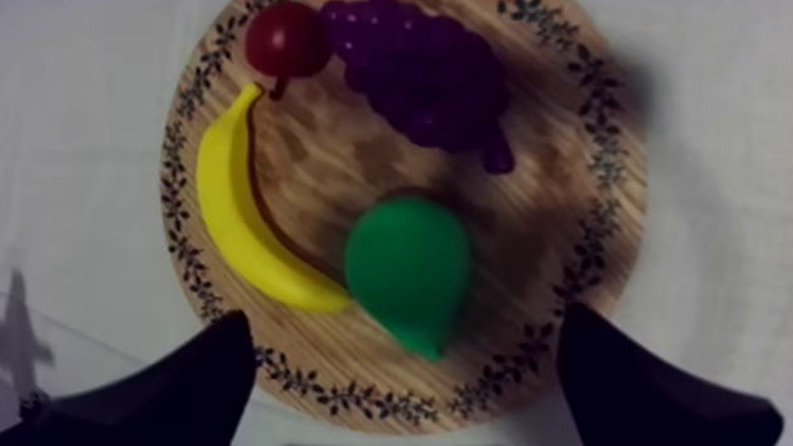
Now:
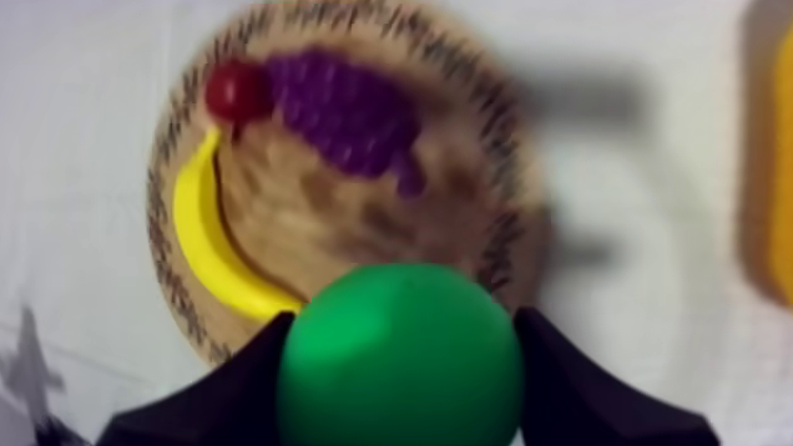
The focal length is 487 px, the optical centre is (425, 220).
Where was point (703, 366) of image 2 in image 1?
[776, 384]
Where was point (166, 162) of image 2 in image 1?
[189, 118]
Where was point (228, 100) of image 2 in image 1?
[276, 45]
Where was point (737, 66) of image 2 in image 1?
out of view
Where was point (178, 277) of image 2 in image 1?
[196, 251]
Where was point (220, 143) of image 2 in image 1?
[256, 99]
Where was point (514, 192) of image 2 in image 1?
[612, 181]
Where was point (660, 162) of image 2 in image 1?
[759, 164]
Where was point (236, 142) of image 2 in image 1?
[277, 100]
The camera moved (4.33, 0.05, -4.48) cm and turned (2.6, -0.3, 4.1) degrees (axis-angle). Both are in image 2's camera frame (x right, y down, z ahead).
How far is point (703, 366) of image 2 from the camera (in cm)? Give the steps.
Match in image 1: (776, 384)
Lens distortion: too large to triangulate
Depth ≈ 26.8 cm
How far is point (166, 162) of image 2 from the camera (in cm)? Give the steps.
Match in image 1: (189, 118)
Lens distortion: too large to triangulate
Depth ≈ 34.7 cm
